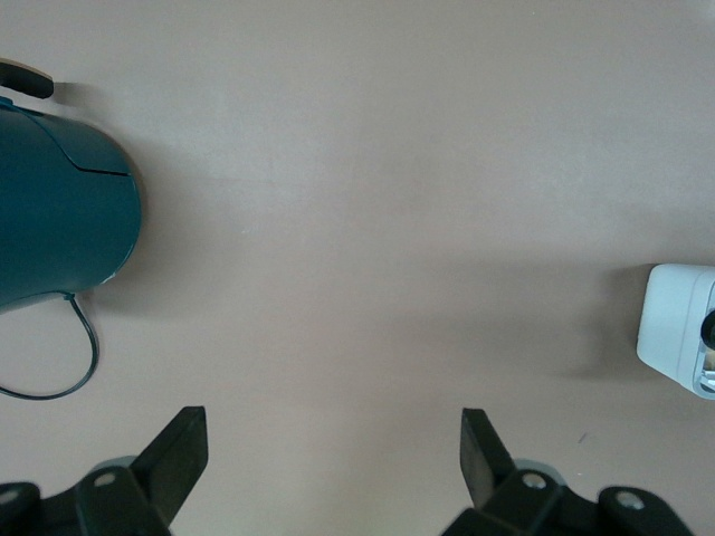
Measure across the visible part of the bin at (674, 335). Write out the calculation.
Physical span ≈ 14.6 cm
Edges: (675, 264), (675, 381)
Span in pixels = 381 − 264 = 117 px
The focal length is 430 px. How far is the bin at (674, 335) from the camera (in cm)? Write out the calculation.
Depth = focal length × physical span ÷ span in pixels = 430 × 14.6 ÷ 117 = 53.7 cm
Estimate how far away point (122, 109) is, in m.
0.562
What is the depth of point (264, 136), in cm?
56.7
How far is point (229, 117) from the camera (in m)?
0.563
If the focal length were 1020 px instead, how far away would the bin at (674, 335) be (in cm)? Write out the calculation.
Depth = focal length × physical span ÷ span in pixels = 1020 × 14.6 ÷ 117 = 127.3 cm
